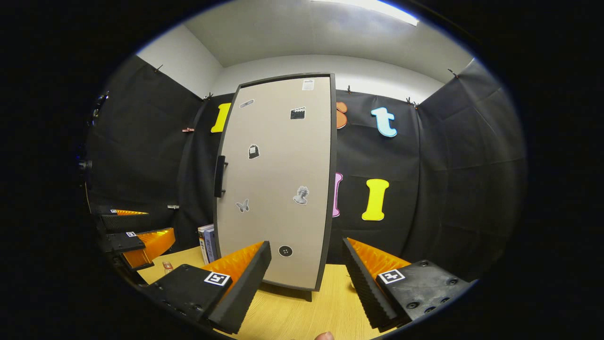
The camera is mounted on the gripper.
distance camera to the point at x=249, y=265 = 9.4 centimetres
additional distance the point at x=202, y=260 beyond the point at x=233, y=178 = 8.0 centimetres
depth to the point at x=196, y=127 = 87.2 centimetres
the point at x=283, y=68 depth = 106.3 centimetres
lens-to-point at x=384, y=165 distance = 84.3 centimetres
depth at the point at x=175, y=181 = 78.2 centimetres
